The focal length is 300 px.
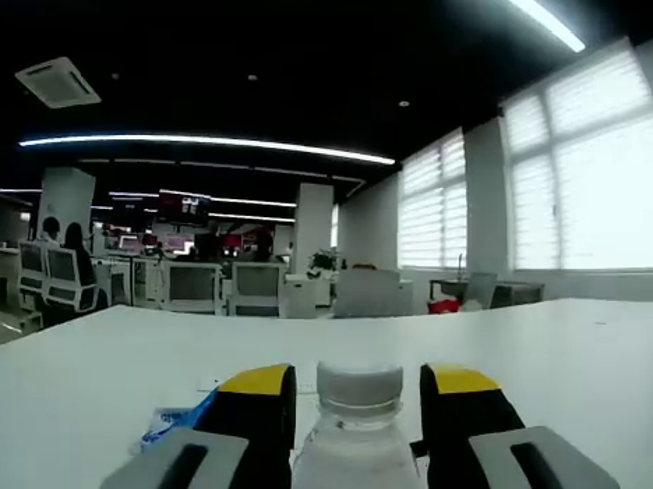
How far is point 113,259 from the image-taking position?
10.465 ft

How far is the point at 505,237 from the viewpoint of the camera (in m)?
2.583

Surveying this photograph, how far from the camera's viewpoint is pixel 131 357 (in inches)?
18.69

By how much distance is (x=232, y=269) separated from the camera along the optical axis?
99.83 inches

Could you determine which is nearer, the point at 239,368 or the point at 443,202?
the point at 239,368

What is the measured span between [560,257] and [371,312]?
5.481ft

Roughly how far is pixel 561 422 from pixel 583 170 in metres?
2.348

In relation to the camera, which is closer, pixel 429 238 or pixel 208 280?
pixel 208 280

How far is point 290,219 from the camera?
6285mm

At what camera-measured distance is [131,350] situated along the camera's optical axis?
51.4cm

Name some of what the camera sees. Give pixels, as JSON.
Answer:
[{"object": "blue packet", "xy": [179, 420]}]

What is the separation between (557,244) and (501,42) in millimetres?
1890

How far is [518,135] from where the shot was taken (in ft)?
7.842

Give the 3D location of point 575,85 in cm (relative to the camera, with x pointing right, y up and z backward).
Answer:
(207.2, 135.1, -155.7)

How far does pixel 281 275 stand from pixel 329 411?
2583mm

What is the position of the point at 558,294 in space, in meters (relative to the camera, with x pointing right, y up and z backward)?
(1.883, -0.450, -1.857)

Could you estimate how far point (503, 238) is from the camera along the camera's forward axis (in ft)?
8.577

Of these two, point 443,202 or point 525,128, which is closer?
point 525,128
